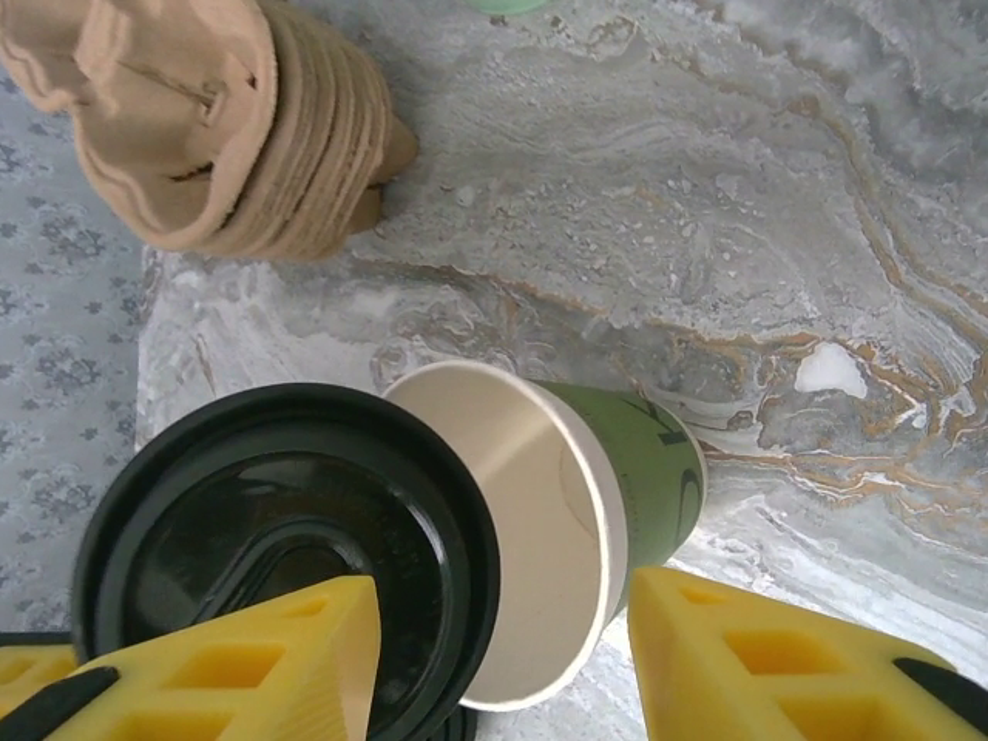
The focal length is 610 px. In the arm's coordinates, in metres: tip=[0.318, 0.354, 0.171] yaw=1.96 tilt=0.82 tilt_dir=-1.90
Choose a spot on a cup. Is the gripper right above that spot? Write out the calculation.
Cup: at (588, 474)
Going straight down, the gripper lands at: (770, 487)
Error right in the picture: about -0.008 m
Error up in the picture: about 0.015 m
Picture right, in the arm's axes = (cos(yaw), sin(yaw)) = (cos(1.96), sin(1.96)) = (-0.379, 0.925)
Picture up, in the arm's axes = (-sin(yaw), cos(yaw)) = (-0.925, -0.379)
Move = error right * picture right + error up * picture up = -0.008 * (-0.379, 0.925) + 0.015 * (-0.925, -0.379) = (-0.011, -0.013) m
Target = tip + move = (0.318, 0.354) + (-0.011, -0.013) = (0.307, 0.341) m
Distance to move = sqrt((-0.011)^2 + (-0.013)^2) = 0.017 m
Lined up (within 0.02 m)? 0.017 < 0.02, so yes
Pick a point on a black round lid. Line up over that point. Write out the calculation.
Black round lid: at (289, 487)
Going straight down, the gripper lands at: (770, 487)
Error right in the picture: about -0.051 m
Error up in the picture: about 0.015 m
Picture right, in the arm's axes = (cos(yaw), sin(yaw)) = (cos(1.96), sin(1.96)) = (-0.379, 0.925)
Picture up, in the arm's axes = (-sin(yaw), cos(yaw)) = (-0.925, -0.379)
Move = error right * picture right + error up * picture up = -0.051 * (-0.379, 0.925) + 0.015 * (-0.925, -0.379) = (0.005, -0.053) m
Target = tip + move = (0.318, 0.354) + (0.005, -0.053) = (0.323, 0.301) m
Distance to move = sqrt(0.005^2 + (-0.053)^2) = 0.053 m
Lined up already (within 0.02 m)? 0.053 >= 0.02, so no
